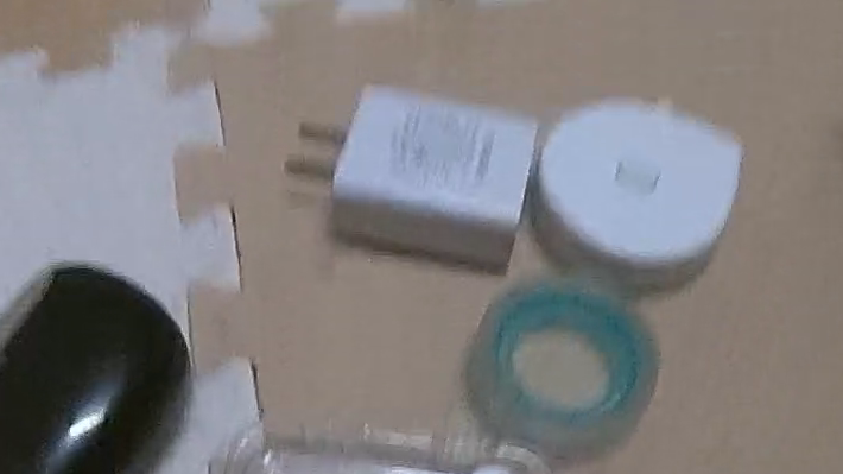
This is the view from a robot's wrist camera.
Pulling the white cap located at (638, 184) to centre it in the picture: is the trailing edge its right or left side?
Right.
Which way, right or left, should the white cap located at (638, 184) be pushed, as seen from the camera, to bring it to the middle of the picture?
Left.
